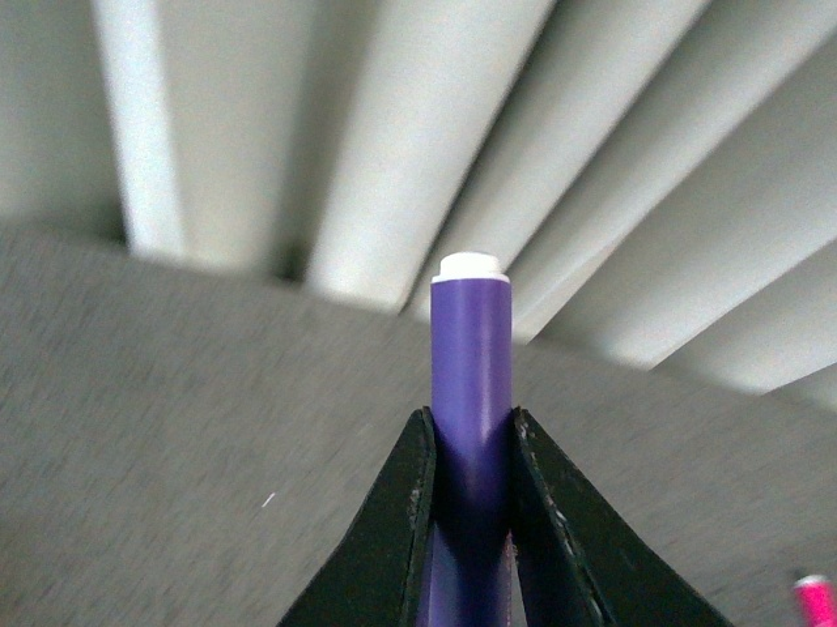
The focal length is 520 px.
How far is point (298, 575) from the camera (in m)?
0.26
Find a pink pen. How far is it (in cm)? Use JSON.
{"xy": [814, 602], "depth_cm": 35.5}
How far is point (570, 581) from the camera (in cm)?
6.2
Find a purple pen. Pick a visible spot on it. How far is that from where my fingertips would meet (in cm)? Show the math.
Where the fingertips would meet: pixel (464, 431), depth ≈ 10.2 cm
Purple pen: pixel (471, 367), depth ≈ 9.1 cm
Ahead = object depth - fingertip depth = 9.1 - 10.2 = -1.1 cm
Right of the fingertips ≈ 0.0 cm
Down from the fingertips ≈ -1.3 cm
Total distance = √(ahead² + right² + down²) = √((-1.1)² + 0.0² + (-1.3)²) = 1.7 cm
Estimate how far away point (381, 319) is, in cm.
37.2
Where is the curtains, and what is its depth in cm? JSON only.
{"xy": [394, 118], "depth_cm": 26.4}
